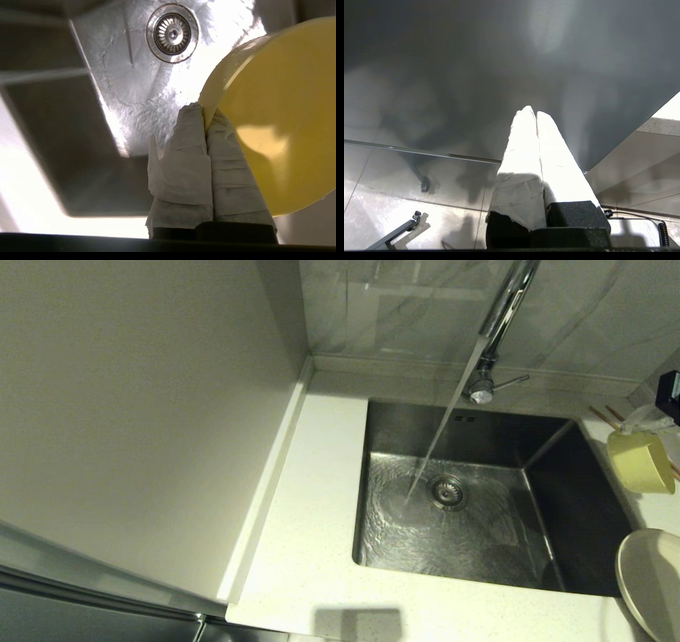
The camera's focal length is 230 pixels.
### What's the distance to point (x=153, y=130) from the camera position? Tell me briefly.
57.8cm from the camera.

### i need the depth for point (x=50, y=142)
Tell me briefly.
It's roughly 46.5cm from the lens.

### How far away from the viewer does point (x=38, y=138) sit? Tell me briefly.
About 44.5cm.

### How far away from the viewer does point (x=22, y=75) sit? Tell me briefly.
About 43.8cm from the camera.

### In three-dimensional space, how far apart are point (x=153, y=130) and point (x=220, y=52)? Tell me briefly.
About 24.7cm.

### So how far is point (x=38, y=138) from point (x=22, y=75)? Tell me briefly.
About 12.3cm apart.

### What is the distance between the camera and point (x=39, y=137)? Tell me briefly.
44.9cm, roughly.

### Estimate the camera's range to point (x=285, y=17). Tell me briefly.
Depth: 39.5cm.

